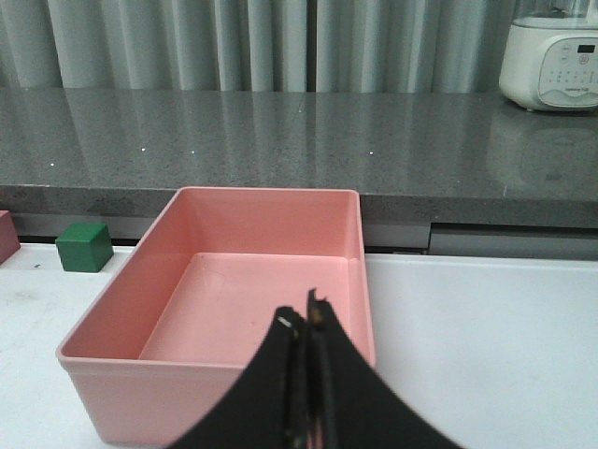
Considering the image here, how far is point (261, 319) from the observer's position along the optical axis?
525 mm

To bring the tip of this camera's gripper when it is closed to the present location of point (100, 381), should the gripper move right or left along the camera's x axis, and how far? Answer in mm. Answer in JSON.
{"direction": "left", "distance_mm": 150}

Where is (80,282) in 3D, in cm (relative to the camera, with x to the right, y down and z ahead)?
(-27.8, 9.0, 60.0)

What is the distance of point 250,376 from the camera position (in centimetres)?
8.1

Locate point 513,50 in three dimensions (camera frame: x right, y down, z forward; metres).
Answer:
(0.459, -0.343, 0.980)

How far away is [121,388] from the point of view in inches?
13.82

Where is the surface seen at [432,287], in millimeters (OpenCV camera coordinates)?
(173, 94, 585)

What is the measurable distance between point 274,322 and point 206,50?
1.20 metres

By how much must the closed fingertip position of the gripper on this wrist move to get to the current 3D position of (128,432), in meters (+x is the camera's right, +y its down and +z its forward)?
(-0.140, 0.147, 0.263)

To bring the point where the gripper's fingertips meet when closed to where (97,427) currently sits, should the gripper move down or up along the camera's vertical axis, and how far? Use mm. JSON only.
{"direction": "down", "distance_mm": 144}

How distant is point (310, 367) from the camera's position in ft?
0.33

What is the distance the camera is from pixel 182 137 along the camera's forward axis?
0.85 m

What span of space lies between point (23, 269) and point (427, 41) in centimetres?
97.6

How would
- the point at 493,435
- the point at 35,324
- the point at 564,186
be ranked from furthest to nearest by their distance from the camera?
the point at 564,186 → the point at 35,324 → the point at 493,435

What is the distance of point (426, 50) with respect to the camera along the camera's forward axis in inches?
44.38

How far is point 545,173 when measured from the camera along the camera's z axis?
2.220ft

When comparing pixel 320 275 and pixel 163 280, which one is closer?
pixel 163 280

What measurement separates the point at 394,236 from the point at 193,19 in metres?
0.81

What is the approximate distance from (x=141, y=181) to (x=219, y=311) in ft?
0.79

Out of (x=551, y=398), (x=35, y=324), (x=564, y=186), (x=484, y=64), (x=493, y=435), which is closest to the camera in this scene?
(x=493, y=435)

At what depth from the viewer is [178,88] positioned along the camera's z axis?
4.058 ft

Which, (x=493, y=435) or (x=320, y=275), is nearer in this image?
(x=493, y=435)

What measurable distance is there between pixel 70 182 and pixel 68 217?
0.05m

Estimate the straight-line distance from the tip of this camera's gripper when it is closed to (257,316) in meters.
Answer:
0.42

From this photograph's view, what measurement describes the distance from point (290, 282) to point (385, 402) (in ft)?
1.71

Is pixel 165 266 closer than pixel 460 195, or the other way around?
pixel 165 266

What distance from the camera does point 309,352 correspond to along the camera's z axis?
98 millimetres
